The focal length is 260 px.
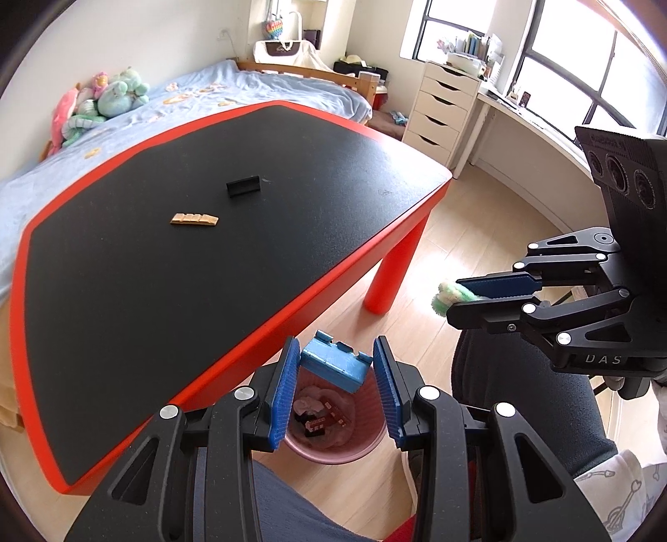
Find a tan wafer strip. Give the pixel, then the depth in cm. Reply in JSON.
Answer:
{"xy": [194, 219], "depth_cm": 24.1}

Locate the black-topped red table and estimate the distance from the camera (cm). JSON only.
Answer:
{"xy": [375, 234], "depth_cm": 26.9}

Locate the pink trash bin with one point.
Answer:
(334, 452)

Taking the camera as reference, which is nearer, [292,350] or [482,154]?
[292,350]

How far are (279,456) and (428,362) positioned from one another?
0.476 meters

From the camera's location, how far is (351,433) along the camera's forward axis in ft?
1.679

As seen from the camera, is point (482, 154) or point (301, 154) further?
point (482, 154)

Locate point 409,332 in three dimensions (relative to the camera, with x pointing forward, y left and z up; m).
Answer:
(0.738, -0.215, -0.151)

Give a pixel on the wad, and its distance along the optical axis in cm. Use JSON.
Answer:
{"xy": [448, 294], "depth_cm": 13.6}

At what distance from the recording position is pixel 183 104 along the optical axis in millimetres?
716

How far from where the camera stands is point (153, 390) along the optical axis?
14.2cm

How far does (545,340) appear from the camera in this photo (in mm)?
85

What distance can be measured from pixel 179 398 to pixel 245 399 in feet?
0.389

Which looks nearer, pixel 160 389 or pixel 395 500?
pixel 160 389

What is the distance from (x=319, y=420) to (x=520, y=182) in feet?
6.736

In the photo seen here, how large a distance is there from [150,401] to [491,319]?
0.751ft

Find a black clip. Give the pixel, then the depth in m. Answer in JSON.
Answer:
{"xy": [244, 186], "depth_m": 0.277}

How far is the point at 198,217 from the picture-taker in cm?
24.3

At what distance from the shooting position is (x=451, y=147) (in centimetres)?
126.7

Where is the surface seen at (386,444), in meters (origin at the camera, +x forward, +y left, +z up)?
(0.539, -0.122, -0.402)

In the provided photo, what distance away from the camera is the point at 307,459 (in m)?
0.333

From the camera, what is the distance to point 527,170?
1.401m
